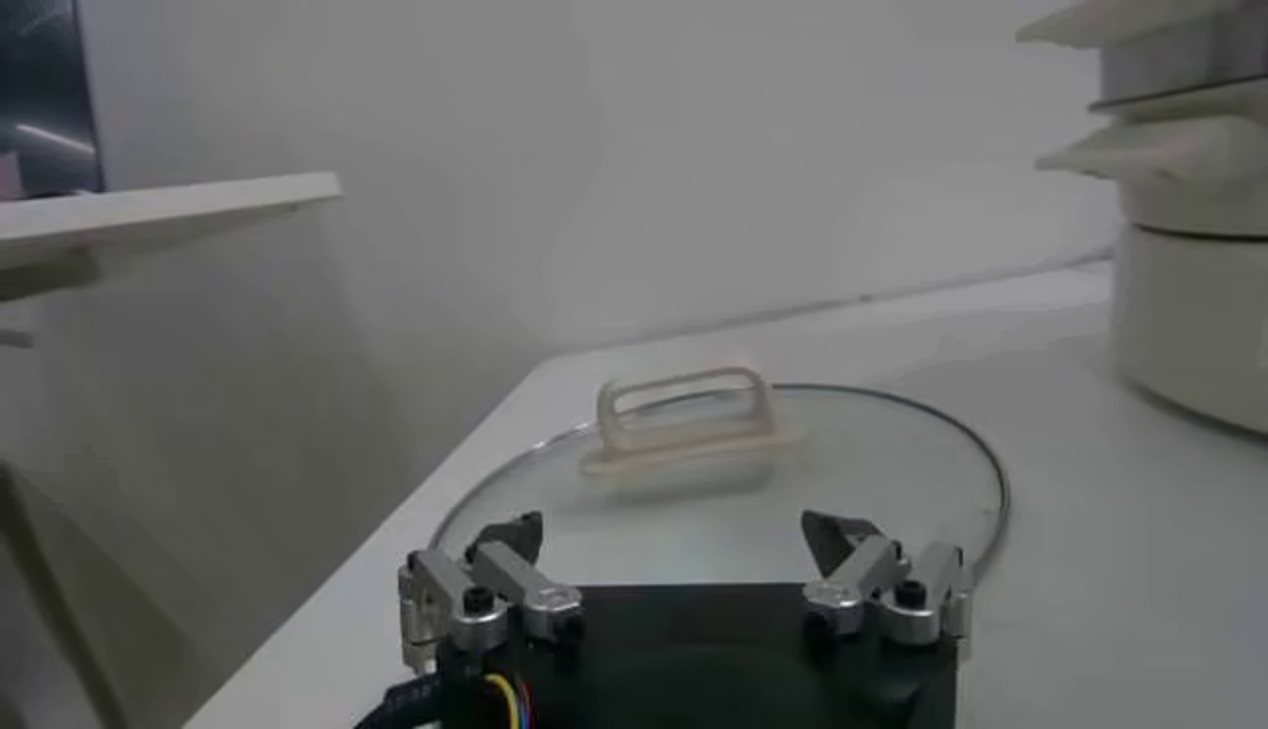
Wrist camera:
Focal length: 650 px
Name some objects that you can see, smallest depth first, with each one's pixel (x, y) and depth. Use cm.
1. white stacked steamer pot: [1183, 145]; 24.5 cm
2. white shelf: [30, 230]; 31.2 cm
3. glass pot lid: [710, 476]; 35.7 cm

